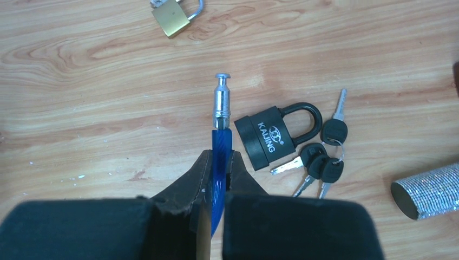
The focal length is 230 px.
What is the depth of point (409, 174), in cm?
24.6
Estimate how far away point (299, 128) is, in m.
0.259
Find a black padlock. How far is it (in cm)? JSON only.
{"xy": [268, 142], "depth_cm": 23.5}
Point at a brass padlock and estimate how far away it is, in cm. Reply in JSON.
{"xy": [171, 17], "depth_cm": 26.3}
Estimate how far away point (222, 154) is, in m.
0.134
